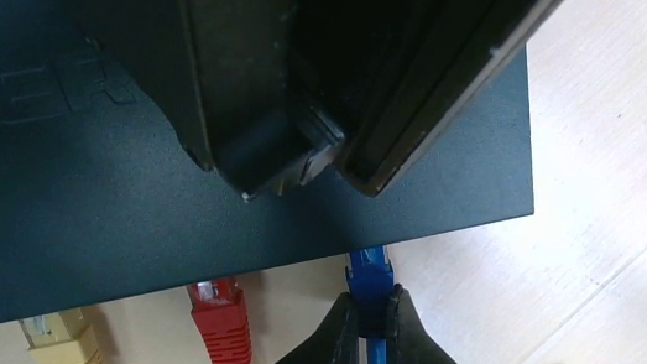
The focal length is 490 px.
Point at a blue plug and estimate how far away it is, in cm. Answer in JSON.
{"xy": [370, 270], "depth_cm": 13.9}
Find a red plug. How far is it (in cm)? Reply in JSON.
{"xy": [220, 311], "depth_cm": 13.6}
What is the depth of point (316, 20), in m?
0.061
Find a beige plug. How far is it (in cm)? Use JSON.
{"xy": [62, 349], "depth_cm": 13.6}
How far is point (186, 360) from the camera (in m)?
0.157
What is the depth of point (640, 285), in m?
0.171
